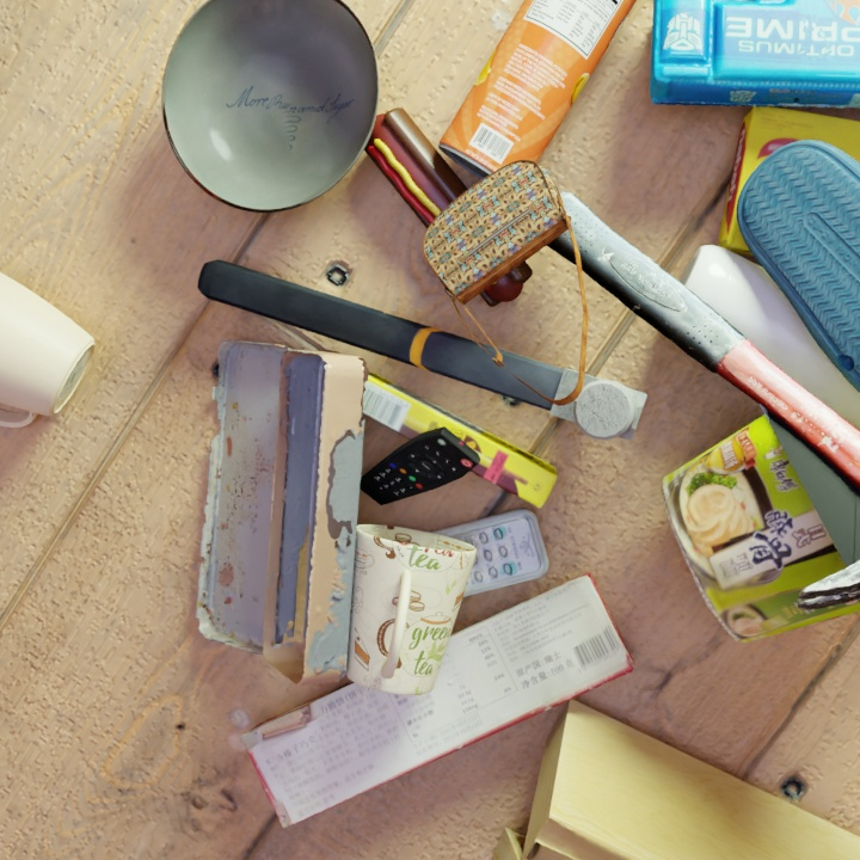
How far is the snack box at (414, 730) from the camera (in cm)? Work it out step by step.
Endpoints: (262, 785), (613, 623)
Physical size: about 27.2 cm
Apparent size = sqrt((613 - 262)^2 + (785 - 623)^2) = 387 px
Focal length: about 1100 px
Depth = focal length * physical size / apparent size = 1100 * 27.2 / 387 = 77.3 cm
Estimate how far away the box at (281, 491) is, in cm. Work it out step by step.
Endpoints: (318, 351), (294, 682)
Physical size: about 22.4 cm
Apparent size = sqrt((318 - 294)^2 + (682 - 351)^2) = 332 px
Depth = focal length * physical size / apparent size = 1100 * 22.4 / 332 = 74.2 cm
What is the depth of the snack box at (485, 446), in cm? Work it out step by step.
Endpoints: (364, 389), (552, 490)
Physical size: about 14.5 cm
Apparent size = sqrt((552 - 364)^2 + (490 - 389)^2) = 213 px
Depth = focal length * physical size / apparent size = 1100 * 14.5 / 213 = 74.9 cm
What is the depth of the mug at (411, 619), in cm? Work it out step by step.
Endpoints: (409, 528), (409, 694)
Physical size: about 10.6 cm
Apparent size = 694 - 528 = 166 px
Depth = focal length * physical size / apparent size = 1100 * 10.6 / 166 = 70.2 cm
